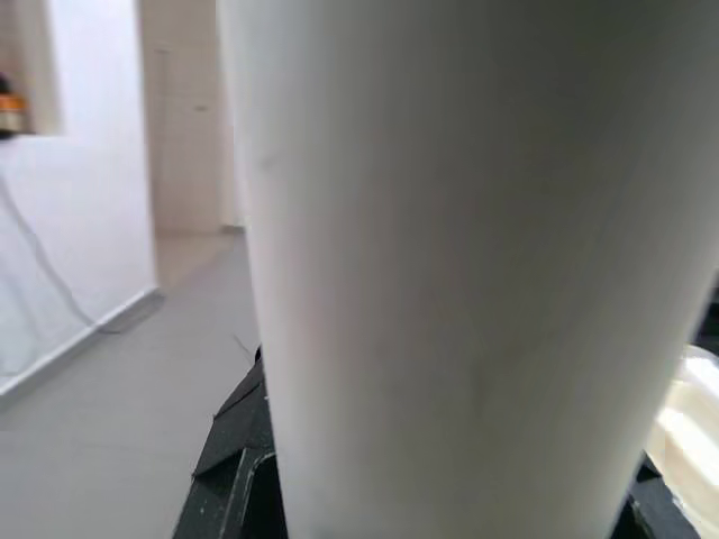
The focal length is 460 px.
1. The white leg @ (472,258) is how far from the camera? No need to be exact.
about 2 inches
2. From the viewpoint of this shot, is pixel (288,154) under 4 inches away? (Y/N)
Y
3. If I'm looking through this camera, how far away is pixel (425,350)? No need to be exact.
about 2 inches
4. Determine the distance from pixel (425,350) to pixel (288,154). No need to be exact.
about 1 inch
